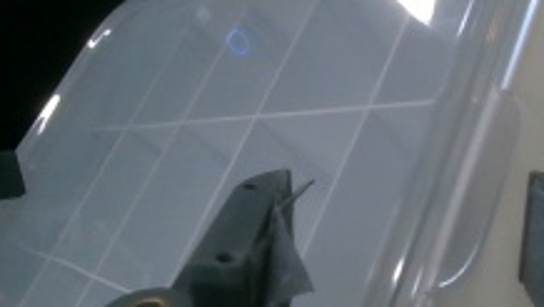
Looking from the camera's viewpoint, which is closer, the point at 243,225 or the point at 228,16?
the point at 243,225

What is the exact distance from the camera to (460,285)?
0.095 m

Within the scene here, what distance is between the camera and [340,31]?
0.777 feet

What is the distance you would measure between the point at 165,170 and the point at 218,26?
96 mm

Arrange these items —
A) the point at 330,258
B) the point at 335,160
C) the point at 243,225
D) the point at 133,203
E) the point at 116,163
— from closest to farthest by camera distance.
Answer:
1. the point at 243,225
2. the point at 330,258
3. the point at 335,160
4. the point at 133,203
5. the point at 116,163

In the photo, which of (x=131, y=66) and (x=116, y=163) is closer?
(x=116, y=163)

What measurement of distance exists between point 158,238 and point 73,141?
144mm

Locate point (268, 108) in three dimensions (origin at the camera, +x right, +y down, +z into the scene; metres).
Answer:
(-0.001, -0.020, 0.247)

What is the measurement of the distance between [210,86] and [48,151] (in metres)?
0.147

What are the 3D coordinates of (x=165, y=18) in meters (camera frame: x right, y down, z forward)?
(-0.067, -0.088, 0.375)

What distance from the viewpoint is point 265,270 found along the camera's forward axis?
0.079 m

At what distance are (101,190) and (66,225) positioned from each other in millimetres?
26

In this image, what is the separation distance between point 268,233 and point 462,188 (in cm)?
3.8

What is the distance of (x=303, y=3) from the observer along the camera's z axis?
267 millimetres

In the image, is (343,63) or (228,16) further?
(228,16)

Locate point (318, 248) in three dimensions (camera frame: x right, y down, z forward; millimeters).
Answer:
(16, 32, 180)

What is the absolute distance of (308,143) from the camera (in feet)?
0.707

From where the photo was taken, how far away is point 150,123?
1.010 feet

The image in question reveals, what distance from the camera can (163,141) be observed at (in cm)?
28.9

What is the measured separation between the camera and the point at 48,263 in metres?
0.293

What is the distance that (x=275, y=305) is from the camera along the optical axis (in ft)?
0.258

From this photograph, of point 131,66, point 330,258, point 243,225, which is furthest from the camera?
point 131,66

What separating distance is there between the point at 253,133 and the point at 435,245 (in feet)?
0.518
